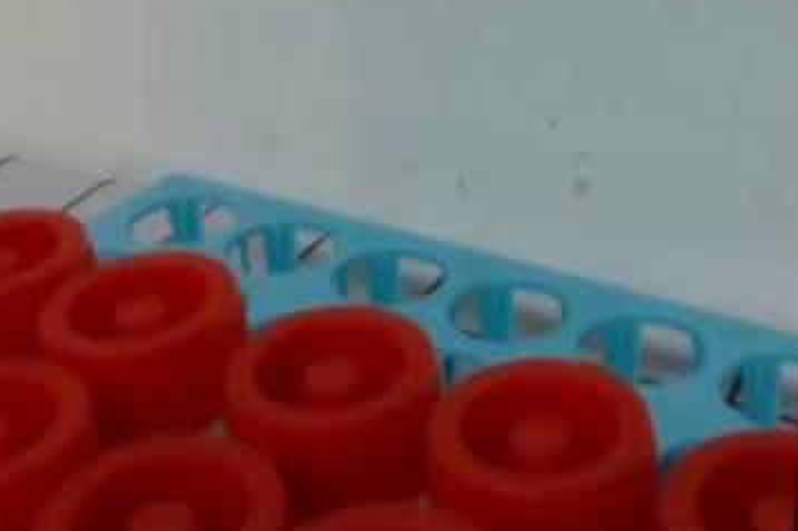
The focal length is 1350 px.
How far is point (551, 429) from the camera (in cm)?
18.7
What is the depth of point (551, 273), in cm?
34.8
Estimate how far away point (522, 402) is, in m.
0.194
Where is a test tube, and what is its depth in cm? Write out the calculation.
Location: (542, 442)
Edge pixels: (429, 483), (654, 483)
Size in pixels = 654 - 429 = 225 px
Real size ≈ 2.9 cm
Distance = focal length * real size / size in pixels = 1350 * 2.9 / 225 = 17.4 cm
